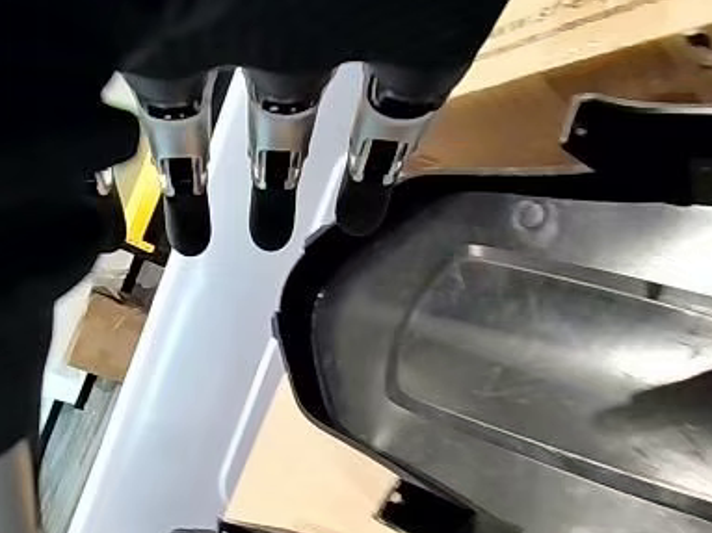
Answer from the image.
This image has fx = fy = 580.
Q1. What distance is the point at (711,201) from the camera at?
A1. 182 mm

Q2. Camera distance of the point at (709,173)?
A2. 184 mm

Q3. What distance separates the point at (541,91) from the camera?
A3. 235 mm

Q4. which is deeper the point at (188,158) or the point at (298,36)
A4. The point at (188,158)

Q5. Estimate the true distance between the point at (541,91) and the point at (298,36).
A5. 169 mm

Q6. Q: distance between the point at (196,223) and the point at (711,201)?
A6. 140 mm

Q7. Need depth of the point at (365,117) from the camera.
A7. 145 mm

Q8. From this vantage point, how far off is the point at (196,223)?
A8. 165 mm

